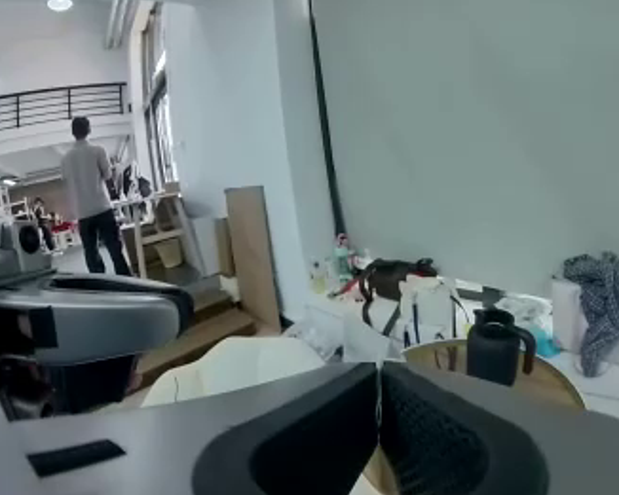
> Next: the surface at (215,38) or the teapot seen at (492,349), which is closer to the camera?
Options: the teapot seen at (492,349) | the surface at (215,38)
the teapot seen at (492,349)
> distance from camera to the surface at (192,366)?
Options: 3ft | 2ft
3ft
> Find the distance between the surface at (249,76) and the camera.
Options: 3ft | 5ft
5ft
> Between the surface at (545,186) and the teapot seen at (492,349), how far is it?
Options: 2ft | 4ft | 1ft | 3ft
2ft
> So how far is the surface at (225,209) from the surface at (192,366)?
Options: 3ft | 5ft
5ft
